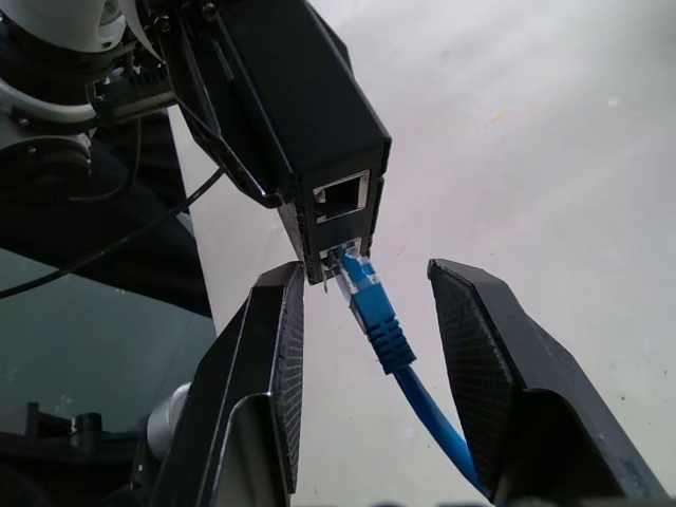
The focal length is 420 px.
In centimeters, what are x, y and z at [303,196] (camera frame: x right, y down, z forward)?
(-0.6, -1.2, 8.6)

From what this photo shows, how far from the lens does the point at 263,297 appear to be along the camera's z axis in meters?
0.08

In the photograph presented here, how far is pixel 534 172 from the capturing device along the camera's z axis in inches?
9.16

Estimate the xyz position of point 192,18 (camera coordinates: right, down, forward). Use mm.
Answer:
(-35, -59, 103)

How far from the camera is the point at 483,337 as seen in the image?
69 millimetres

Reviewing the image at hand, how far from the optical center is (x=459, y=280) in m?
0.08

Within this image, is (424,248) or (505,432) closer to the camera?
(505,432)

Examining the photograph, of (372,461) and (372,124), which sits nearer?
(372,124)

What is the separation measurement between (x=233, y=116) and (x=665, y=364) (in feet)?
0.61

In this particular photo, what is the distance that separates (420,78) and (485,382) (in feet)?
0.95

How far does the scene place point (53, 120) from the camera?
0.21 metres

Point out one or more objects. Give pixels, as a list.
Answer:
- blue Ethernet cable (372, 313)

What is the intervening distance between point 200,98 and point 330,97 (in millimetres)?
36

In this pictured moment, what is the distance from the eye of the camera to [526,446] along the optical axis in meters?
0.06

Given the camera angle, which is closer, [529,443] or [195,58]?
[529,443]

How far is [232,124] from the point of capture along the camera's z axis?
0.10 metres

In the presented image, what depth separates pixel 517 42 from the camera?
280 millimetres

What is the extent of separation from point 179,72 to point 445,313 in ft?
0.29
